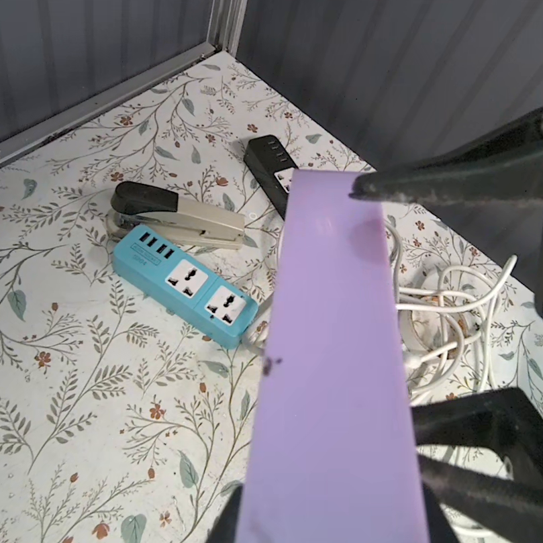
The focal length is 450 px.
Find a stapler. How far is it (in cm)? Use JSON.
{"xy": [182, 221], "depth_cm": 50.8}
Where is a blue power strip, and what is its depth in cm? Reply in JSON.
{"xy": [150, 262], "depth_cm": 47.4}
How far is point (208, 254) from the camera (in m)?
0.540
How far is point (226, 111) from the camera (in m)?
0.677
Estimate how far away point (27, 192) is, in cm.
49.8
